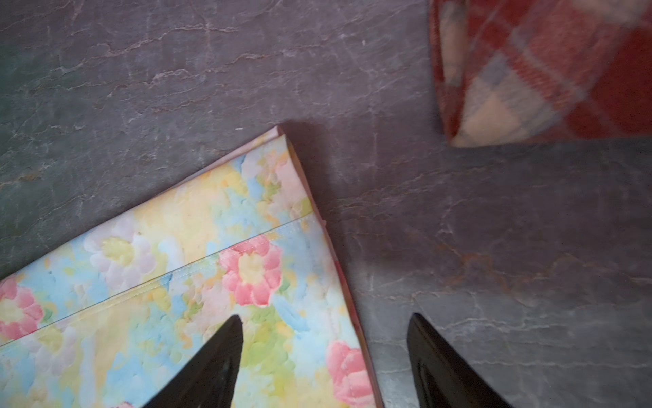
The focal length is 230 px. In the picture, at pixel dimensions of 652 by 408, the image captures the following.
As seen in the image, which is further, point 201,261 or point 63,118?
point 63,118

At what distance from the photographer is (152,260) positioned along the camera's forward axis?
0.162 metres

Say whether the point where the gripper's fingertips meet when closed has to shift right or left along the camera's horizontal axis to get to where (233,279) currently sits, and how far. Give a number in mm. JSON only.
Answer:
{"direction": "left", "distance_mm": 61}

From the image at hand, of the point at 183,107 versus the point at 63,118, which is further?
the point at 63,118

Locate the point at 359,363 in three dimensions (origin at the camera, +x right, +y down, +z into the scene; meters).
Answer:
(0.022, 0.092, 0.136)

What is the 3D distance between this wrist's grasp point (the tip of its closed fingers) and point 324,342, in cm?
5.9

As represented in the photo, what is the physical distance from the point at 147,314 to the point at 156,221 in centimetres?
6.1

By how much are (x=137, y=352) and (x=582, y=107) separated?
28.9cm

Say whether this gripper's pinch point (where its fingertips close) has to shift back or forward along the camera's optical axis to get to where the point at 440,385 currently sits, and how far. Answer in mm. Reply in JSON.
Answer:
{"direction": "back", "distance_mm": 24}

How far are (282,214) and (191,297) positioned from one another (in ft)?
0.284

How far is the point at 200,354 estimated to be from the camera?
0.240ft

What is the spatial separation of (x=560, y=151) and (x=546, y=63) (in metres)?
0.060

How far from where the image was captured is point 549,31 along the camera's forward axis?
0.346 feet

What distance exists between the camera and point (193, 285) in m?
0.161

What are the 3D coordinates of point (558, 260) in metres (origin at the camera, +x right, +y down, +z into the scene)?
(0.136, 0.033, 0.131)

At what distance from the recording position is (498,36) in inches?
4.19

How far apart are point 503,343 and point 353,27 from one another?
22.0cm

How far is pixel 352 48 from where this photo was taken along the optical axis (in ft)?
0.564

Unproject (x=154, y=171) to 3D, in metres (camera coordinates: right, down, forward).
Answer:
(-0.143, -0.021, 0.196)

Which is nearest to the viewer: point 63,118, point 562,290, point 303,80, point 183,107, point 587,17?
point 587,17

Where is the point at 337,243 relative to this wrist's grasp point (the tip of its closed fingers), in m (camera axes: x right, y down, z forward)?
(0.012, -0.021, 0.065)

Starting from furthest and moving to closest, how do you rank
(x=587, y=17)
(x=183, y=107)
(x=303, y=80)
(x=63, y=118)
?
(x=63, y=118) → (x=183, y=107) → (x=303, y=80) → (x=587, y=17)

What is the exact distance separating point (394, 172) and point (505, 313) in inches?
3.96

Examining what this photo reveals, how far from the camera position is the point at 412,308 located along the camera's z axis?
0.471 ft

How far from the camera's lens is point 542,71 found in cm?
10.5

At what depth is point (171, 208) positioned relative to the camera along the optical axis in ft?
0.517

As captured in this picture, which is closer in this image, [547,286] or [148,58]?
[547,286]
